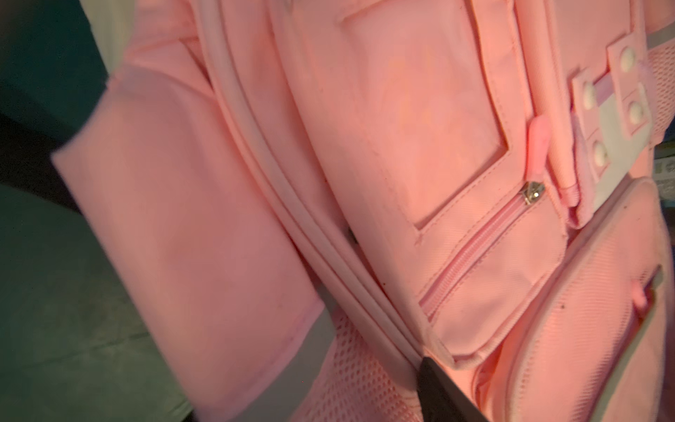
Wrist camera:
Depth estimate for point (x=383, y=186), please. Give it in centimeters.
approximately 9.4 cm

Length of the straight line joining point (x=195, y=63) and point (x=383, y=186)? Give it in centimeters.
approximately 7.7 cm

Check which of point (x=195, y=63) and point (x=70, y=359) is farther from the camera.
point (x=70, y=359)

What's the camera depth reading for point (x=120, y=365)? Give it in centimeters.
approximately 10.9 cm

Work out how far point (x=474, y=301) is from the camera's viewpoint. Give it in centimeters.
approximately 11.5 cm

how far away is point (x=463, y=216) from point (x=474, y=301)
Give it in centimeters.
approximately 4.0 cm

